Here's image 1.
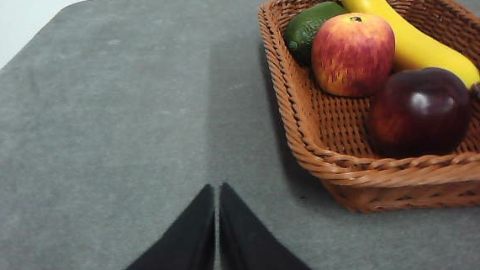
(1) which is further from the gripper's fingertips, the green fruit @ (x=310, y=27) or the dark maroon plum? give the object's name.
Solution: the green fruit
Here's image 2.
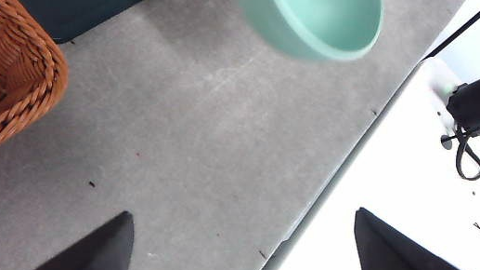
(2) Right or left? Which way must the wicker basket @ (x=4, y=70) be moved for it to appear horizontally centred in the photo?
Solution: right
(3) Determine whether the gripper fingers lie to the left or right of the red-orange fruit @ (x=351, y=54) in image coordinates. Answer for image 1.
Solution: left
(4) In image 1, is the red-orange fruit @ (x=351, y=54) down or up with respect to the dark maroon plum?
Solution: up
